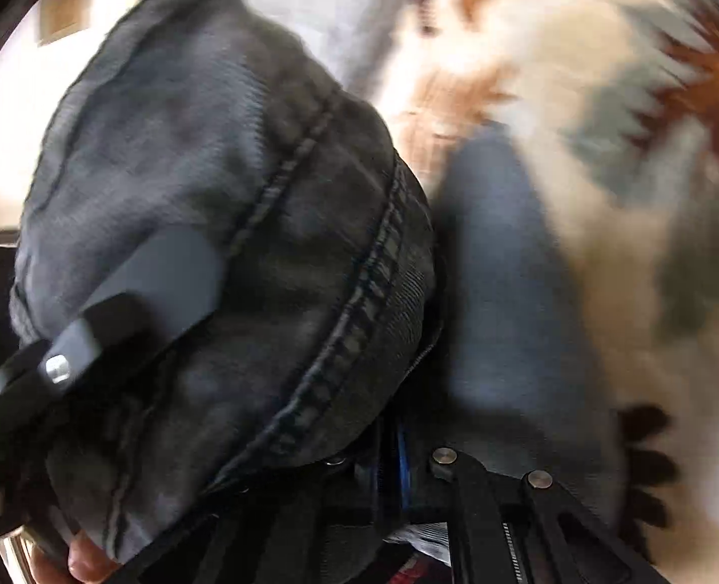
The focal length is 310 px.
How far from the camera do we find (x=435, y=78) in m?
0.20

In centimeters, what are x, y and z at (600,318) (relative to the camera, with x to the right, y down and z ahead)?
(7.7, 0.7, 7.7)

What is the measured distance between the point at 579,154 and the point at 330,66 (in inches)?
17.19

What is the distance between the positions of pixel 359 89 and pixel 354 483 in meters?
0.49

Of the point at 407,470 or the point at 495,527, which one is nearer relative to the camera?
the point at 495,527

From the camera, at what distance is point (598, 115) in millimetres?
73

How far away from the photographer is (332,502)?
66 millimetres

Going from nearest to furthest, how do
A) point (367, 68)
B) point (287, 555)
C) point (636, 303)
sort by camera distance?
point (287, 555) < point (636, 303) < point (367, 68)

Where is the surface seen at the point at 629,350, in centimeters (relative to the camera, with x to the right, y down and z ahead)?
(8.0, 1.6, 6.5)

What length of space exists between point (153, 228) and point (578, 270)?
0.12 m

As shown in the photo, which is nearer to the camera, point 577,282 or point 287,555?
point 287,555

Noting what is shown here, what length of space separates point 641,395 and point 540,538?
0.168ft

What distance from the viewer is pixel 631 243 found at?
0.07m

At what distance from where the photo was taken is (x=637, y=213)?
64 mm

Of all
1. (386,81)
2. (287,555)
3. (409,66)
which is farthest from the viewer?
(386,81)

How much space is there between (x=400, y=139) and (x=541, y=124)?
168mm

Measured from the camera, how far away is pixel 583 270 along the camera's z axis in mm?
85

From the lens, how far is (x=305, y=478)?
0.07 meters

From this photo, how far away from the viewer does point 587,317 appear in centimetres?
8.1

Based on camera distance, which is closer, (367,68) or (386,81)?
(386,81)

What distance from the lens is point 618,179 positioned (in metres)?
0.07

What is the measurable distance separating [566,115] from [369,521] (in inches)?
6.16

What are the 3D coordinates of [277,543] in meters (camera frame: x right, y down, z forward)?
(-0.018, 0.052, 0.047)
